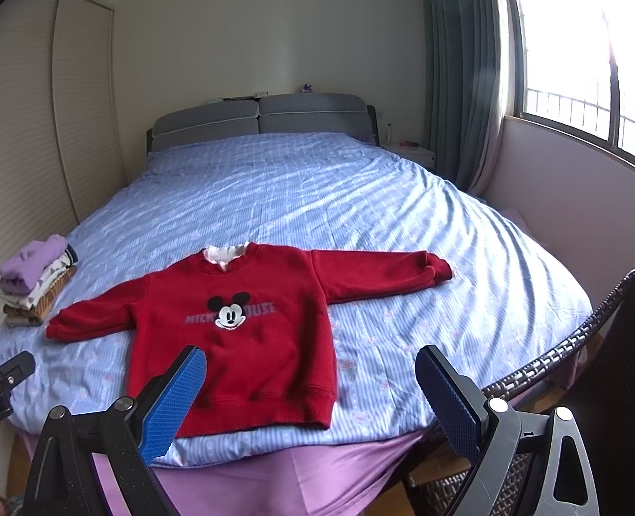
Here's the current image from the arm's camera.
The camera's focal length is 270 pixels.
camera to the surface at (323, 410) distance pls
No need to be exact. Use a full sentence.
The estimated depth of the surface at (323, 410) from the camera is 31 cm.
Hey, which is nearer the camera, the surface at (243, 466) or the surface at (493, 179)? Use a full sentence.
Measured from the camera, the closer of the surface at (243, 466) and the surface at (493, 179) is the surface at (243, 466).
From where this photo was taken, how far away is the surface at (307, 436)? No need to be exact. Use a full sentence.
The range from the camera to the surface at (307, 436) is 29 cm.
Which is closest to the camera between the surface at (258, 142) and the surface at (443, 404)? Use a full sentence.
Looking at the surface at (258, 142) and the surface at (443, 404), the camera sits closer to the surface at (443, 404).
The surface at (529, 243) is how far from the camera? No need to be exact. Use a full sentence.
In camera coordinates, the surface at (529, 243) has a depth of 66 cm.
